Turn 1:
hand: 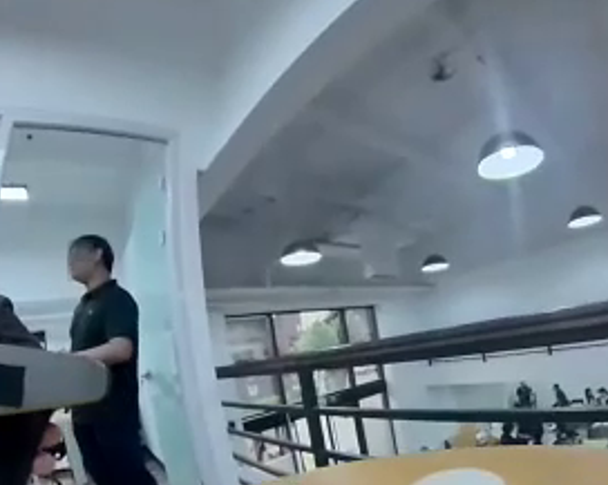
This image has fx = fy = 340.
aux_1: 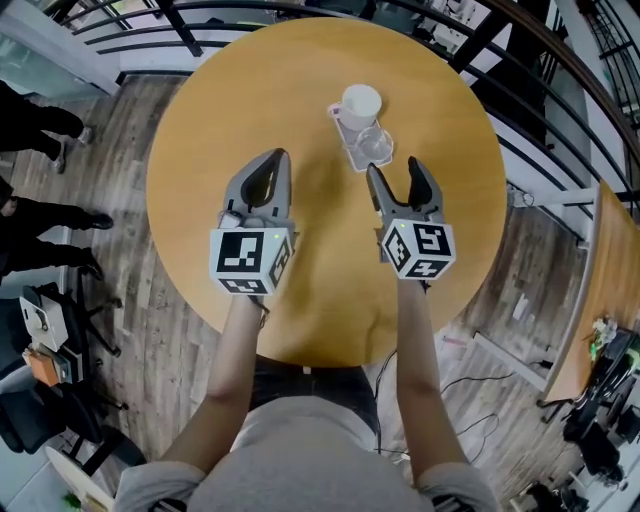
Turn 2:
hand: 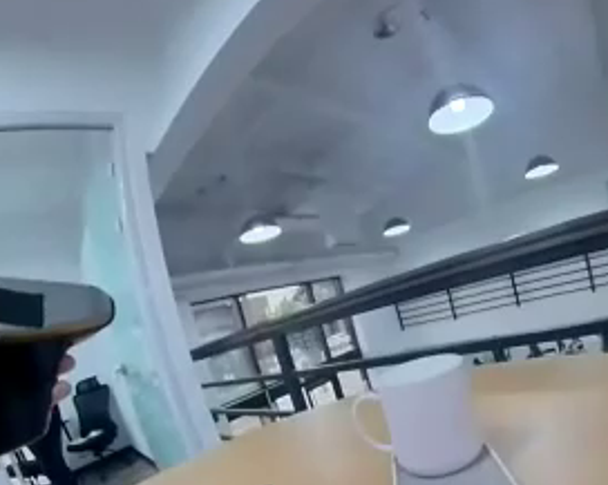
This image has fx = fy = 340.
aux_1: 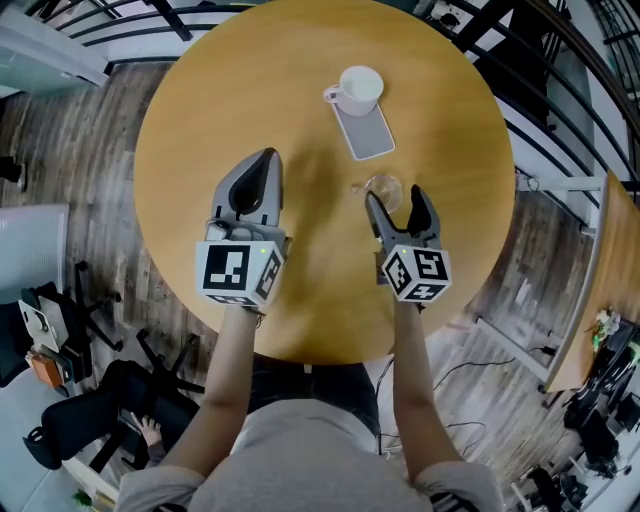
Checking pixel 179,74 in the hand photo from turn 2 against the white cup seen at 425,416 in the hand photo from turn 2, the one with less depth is the white cup seen at 425,416 in the hand photo from turn 2.
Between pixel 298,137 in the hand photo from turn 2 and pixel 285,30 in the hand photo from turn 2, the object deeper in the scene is pixel 298,137 in the hand photo from turn 2.
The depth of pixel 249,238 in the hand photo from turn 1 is 5.18 meters.
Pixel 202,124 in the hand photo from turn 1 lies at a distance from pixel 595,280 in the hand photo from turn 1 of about 5.70 meters.
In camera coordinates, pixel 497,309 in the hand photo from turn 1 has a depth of 5.43 meters.
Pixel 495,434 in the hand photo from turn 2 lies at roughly 0.28 meters from the camera.
